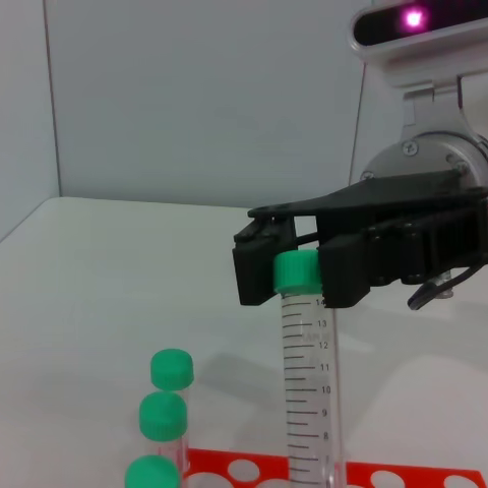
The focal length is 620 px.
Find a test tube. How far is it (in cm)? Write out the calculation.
Pixel: (149, 472)
Edges: (126, 471), (178, 471)
Span in pixels = 178 − 126 = 52 px
True span ≈ 1.9 cm
Distance from the camera = focal length × true span ÷ span in pixels = 620 × 1.9 ÷ 52 = 22.7 cm
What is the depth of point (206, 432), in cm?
41.6
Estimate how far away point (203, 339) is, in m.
0.519
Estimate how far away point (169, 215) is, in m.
0.776
